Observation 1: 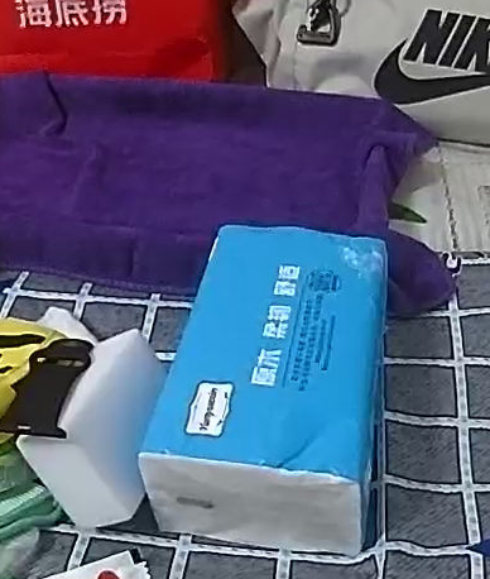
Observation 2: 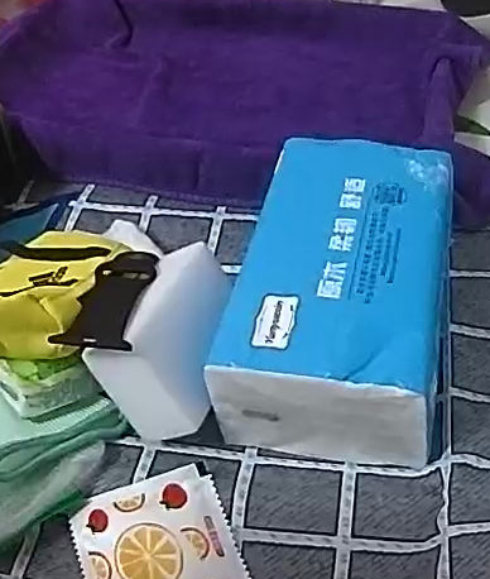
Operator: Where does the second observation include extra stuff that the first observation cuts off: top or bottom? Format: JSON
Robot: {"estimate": "bottom"}
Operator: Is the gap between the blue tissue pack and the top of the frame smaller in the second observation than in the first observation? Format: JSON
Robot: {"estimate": "yes"}
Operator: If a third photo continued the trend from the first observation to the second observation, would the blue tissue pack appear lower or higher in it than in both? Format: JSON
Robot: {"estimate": "higher"}
